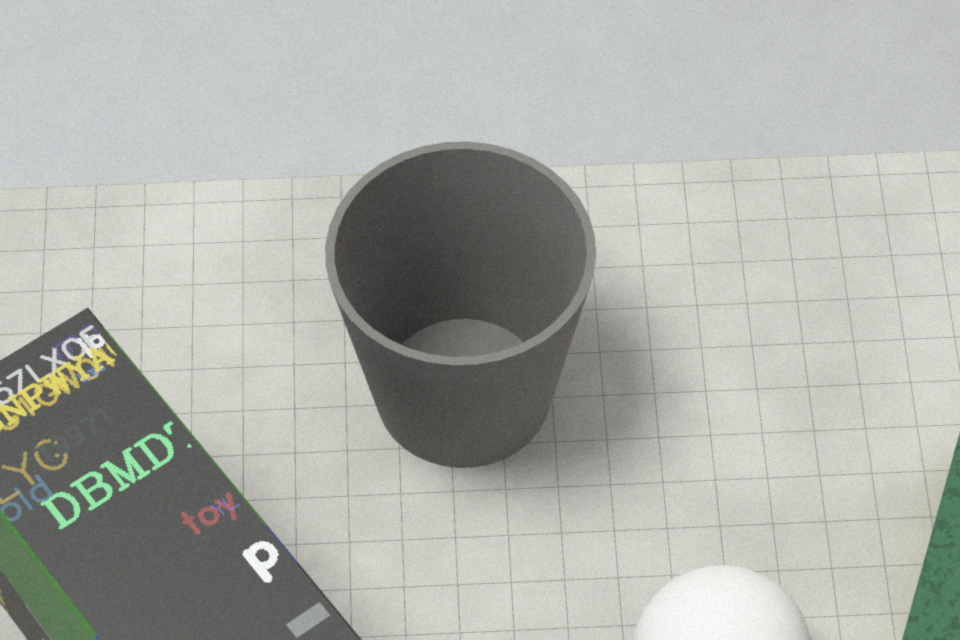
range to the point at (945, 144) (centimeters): 204.9
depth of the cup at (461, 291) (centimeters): 97.9
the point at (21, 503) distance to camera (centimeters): 83.9
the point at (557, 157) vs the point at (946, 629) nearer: point at (946, 629)
